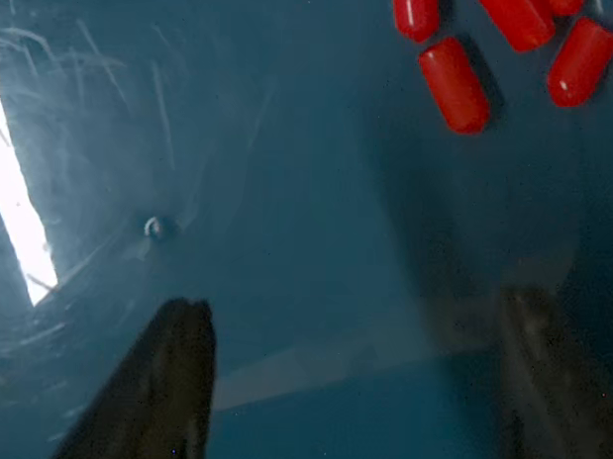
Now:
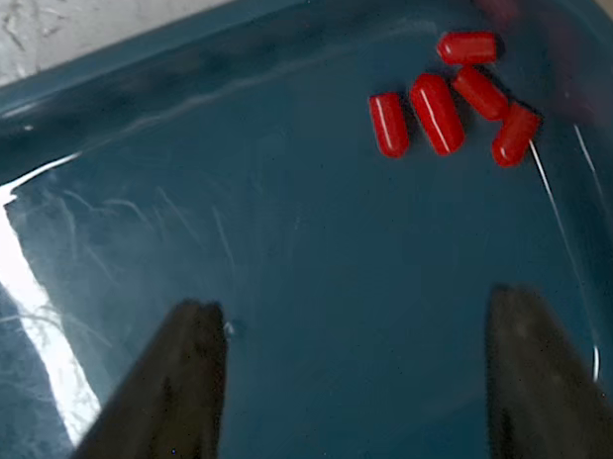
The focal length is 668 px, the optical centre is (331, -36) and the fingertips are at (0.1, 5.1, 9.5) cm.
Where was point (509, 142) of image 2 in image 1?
[572, 74]
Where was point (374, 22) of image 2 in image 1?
out of view
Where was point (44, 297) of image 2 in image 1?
out of view
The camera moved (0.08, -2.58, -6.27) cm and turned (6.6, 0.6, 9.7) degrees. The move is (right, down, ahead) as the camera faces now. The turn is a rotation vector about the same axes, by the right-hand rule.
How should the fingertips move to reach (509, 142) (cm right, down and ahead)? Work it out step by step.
Same point in image 1: (572, 74)
Lens distortion: small
Without the rotation = (572, 74) rotated by (-6.6, -0.6, -9.7) degrees = (591, 111)
Parallax in x = 591 - 509 = 82 px
Pixels from centre = 591 - 331 = 260 px
Depth = (focal length · move right - pixels from centre · move ahead) / parallax = (668 · 0.08 - 260 · (-6.27)) / 82 = (53.44 - (-1630.2)) / 82 = 1683.64 / 82 = 20.5 cm
Right of the camera ≈ 5.5 cm
Down from the camera ≈ 5.1 cm
From the fingertips = (right, down, depth) - fingertips = (5.5, 5.1, 20.5) - (0.1, 5.1, 9.5) = (5.4, 0.0, 11.0) cm
Between the fingers? no
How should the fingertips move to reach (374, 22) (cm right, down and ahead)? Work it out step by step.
Same point in image 1: out of view, so can't triangulate
Depth by eye ≈ 21.3 cm
Right of the camera ≈ 1.4 cm
Down from the camera ≈ 1.7 cm
From the fingertips = (right, down, depth) - fingertips = (1.4, 1.7, 21.3) - (0.1, 5.1, 9.5) = (1.3, -3.4, 11.8) cm
Between the fingers? no
